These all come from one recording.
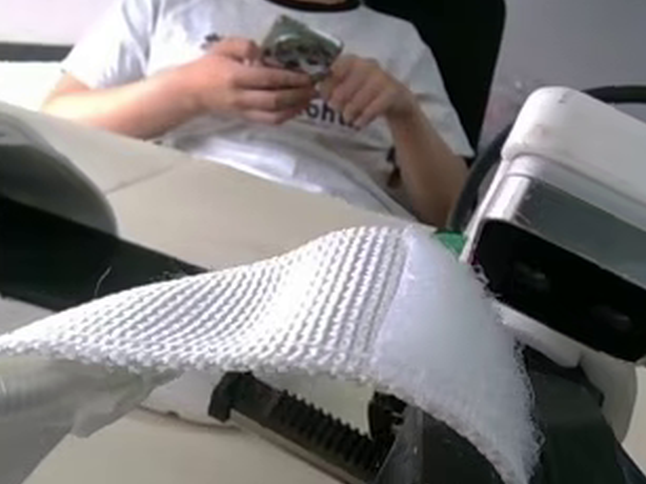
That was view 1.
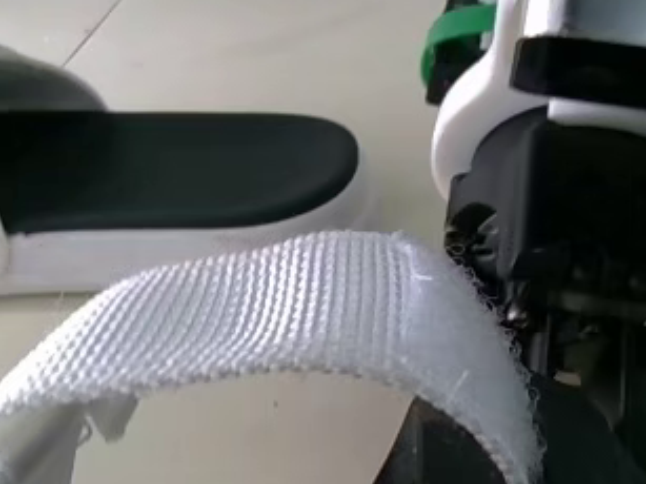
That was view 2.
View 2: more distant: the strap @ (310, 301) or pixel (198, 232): Pixel (198, 232).
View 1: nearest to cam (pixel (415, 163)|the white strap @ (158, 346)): The white strap @ (158, 346).
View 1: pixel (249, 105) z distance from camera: 976 mm.
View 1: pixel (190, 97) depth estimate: 1006 mm.
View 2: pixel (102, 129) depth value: 322 mm.
